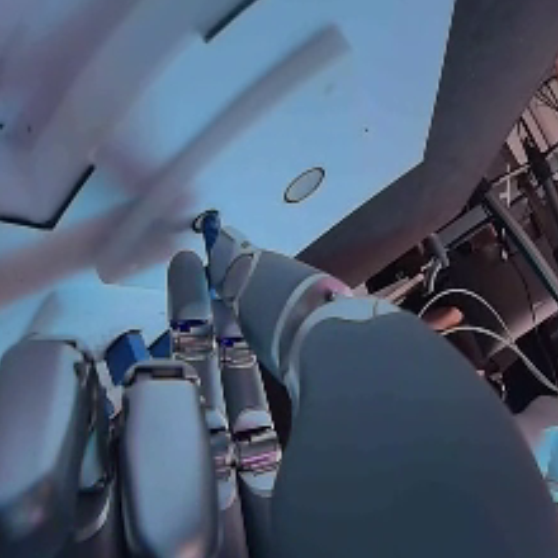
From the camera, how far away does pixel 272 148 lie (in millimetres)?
134

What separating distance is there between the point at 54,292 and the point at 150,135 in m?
0.067

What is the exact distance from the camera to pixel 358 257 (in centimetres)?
44.0

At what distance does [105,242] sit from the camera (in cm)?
12.1

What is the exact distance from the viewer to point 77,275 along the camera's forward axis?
124 millimetres

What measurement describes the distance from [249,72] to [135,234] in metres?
0.064

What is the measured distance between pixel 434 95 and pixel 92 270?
189 millimetres

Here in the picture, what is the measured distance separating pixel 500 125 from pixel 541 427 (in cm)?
31.5

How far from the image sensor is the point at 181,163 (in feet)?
0.374

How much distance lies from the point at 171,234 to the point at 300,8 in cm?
8.4

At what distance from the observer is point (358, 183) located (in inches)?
8.97

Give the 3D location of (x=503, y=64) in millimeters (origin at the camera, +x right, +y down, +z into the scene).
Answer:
(141, -122, 186)

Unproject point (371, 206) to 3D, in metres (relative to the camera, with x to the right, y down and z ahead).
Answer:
(0.081, -0.054, 0.300)

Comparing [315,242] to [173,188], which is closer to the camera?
[173,188]

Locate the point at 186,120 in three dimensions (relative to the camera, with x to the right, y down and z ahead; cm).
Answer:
(-2.8, -3.9, 10.1)

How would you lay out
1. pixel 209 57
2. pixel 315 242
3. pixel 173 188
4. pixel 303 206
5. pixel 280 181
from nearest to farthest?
pixel 209 57 < pixel 173 188 < pixel 280 181 < pixel 303 206 < pixel 315 242

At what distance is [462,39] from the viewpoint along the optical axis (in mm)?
146

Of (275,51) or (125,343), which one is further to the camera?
(125,343)

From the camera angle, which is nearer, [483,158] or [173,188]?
[173,188]

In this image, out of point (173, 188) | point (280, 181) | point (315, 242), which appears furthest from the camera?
point (315, 242)

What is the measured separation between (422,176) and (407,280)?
1.350 meters

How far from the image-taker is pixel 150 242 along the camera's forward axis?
0.450ft

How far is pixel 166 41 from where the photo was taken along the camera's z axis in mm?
62
